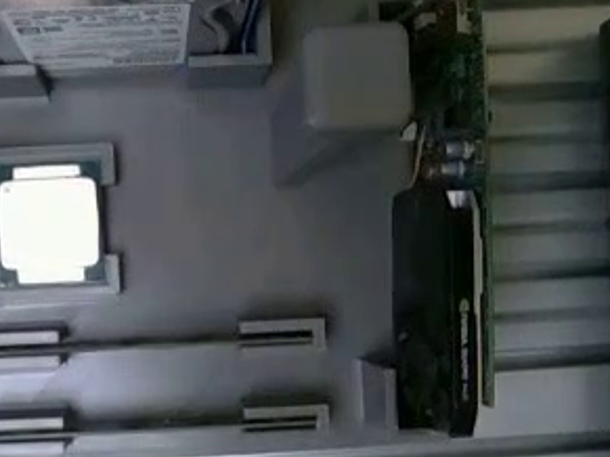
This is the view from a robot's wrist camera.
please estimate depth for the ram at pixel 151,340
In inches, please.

13.8 in

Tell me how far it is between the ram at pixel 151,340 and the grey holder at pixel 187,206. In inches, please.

2.4 in

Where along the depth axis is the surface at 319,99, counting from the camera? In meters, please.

0.231 m

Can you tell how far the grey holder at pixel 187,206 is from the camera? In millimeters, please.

357 mm

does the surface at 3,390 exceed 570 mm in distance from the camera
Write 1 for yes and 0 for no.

0

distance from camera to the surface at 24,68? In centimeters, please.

31.6 cm

